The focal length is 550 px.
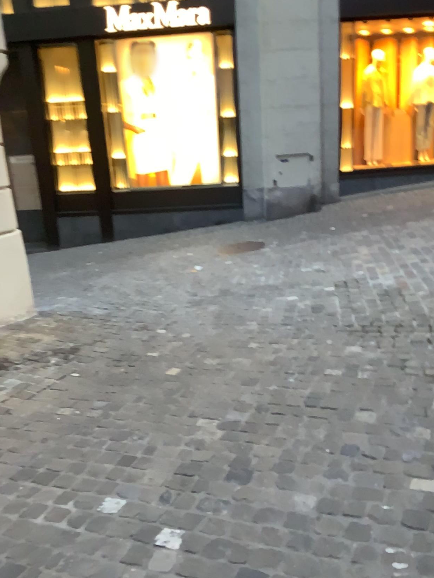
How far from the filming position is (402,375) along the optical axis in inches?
120

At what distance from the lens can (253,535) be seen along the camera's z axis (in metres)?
1.86

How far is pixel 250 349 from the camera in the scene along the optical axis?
3.71m

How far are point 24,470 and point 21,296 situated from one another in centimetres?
224

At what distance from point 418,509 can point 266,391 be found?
122 centimetres

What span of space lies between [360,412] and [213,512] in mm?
964

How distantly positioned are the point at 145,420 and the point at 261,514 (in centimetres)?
101

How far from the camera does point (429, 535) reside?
176cm

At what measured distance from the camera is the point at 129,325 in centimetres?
455

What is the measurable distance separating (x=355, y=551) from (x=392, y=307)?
2.85 meters

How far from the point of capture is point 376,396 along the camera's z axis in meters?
2.79

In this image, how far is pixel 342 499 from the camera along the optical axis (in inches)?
78.7

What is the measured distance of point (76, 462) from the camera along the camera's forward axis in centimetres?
245

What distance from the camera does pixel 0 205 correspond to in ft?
12.5

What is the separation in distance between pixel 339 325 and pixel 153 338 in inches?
54.4

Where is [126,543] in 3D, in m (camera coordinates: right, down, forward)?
(-0.30, 0.86, 1.88)

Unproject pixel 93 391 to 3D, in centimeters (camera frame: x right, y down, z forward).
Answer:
(-74, 61, 330)

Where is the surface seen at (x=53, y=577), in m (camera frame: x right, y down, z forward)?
(-0.52, 0.91, 1.76)
